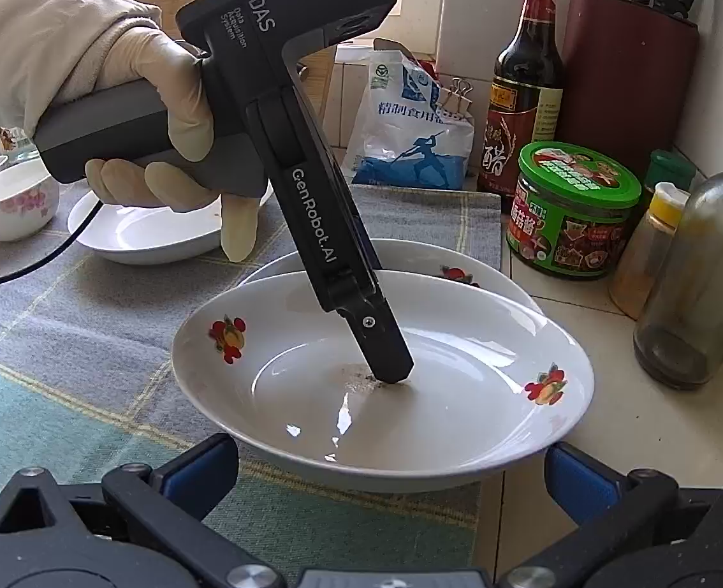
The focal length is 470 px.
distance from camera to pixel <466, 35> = 47.3cm.
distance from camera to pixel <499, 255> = 37.6cm.
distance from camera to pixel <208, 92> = 18.9cm.
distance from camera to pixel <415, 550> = 17.7cm.
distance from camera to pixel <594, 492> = 9.4cm.
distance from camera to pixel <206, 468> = 10.9cm.
